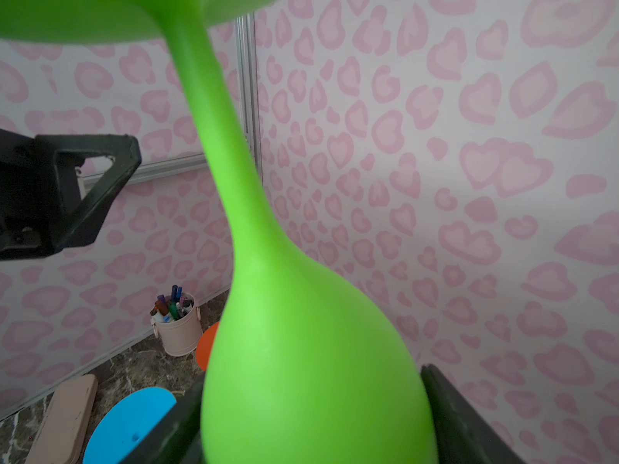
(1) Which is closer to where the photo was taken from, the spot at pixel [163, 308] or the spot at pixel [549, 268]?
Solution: The spot at pixel [549, 268]
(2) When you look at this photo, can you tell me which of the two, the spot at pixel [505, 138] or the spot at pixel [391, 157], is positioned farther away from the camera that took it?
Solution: The spot at pixel [391, 157]
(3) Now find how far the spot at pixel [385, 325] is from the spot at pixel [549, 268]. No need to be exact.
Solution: Approximately 461 mm
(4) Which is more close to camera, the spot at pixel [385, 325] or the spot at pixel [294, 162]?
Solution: The spot at pixel [385, 325]
